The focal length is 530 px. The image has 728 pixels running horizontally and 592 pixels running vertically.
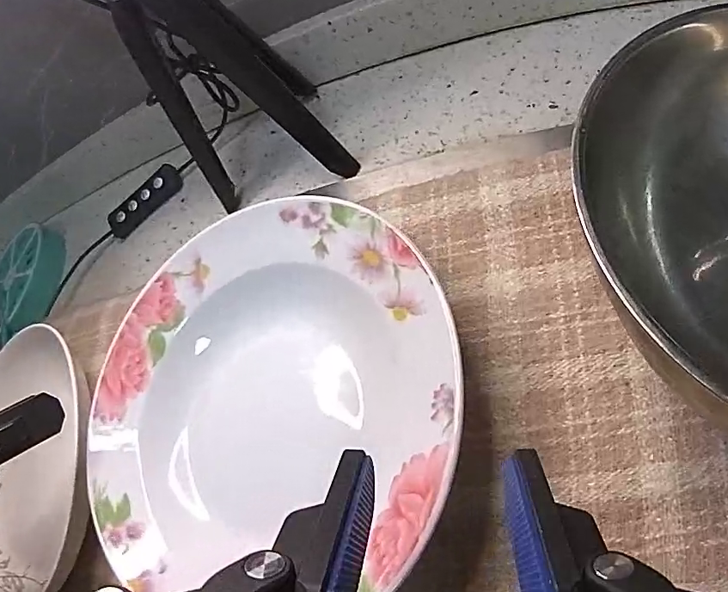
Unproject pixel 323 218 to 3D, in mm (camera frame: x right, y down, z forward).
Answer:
(-16, -31, 211)

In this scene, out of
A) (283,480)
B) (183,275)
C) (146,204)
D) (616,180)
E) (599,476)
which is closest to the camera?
(616,180)

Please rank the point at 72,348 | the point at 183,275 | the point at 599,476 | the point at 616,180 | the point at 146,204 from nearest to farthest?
1. the point at 616,180
2. the point at 599,476
3. the point at 183,275
4. the point at 72,348
5. the point at 146,204

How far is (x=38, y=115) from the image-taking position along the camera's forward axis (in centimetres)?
37.8

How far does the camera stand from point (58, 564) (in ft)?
0.681

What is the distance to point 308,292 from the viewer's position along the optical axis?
0.219 meters

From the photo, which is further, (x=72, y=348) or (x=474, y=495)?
(x=72, y=348)

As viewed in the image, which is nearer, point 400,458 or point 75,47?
point 400,458

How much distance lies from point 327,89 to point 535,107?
151 millimetres

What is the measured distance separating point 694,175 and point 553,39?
18.9 cm

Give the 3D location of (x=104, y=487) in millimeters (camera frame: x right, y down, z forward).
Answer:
(-119, 82, 207)

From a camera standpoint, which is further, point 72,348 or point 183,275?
point 72,348

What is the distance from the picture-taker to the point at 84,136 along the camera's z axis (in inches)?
16.01

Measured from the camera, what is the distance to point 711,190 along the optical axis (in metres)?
0.132

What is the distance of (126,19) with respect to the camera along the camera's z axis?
213 millimetres

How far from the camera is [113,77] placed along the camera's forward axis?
0.352 metres

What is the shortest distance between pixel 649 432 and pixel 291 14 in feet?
1.018

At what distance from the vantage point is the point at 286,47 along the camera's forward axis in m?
0.321

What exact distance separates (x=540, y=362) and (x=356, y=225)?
0.277ft

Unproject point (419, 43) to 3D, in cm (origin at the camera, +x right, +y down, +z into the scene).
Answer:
(3.1, -16.2, 31.3)

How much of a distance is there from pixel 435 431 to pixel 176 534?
0.124m

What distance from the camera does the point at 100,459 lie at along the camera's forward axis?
0.702ft

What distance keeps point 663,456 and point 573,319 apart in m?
0.057
